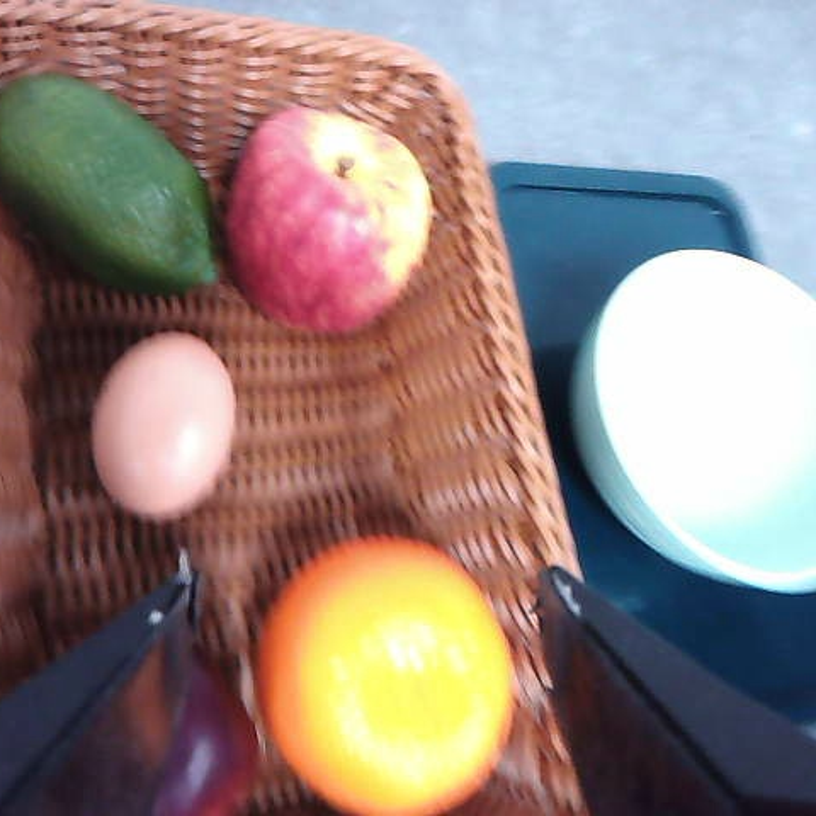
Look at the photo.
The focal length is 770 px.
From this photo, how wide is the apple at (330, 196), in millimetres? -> Roughly 70 millimetres.
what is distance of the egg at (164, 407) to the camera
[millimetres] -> Depth: 241 millimetres.
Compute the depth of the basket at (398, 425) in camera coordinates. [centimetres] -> It's 30.8 centimetres away.
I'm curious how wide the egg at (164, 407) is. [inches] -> 1.7 inches wide.
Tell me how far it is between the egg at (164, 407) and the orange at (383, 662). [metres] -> Close to 0.102 metres.
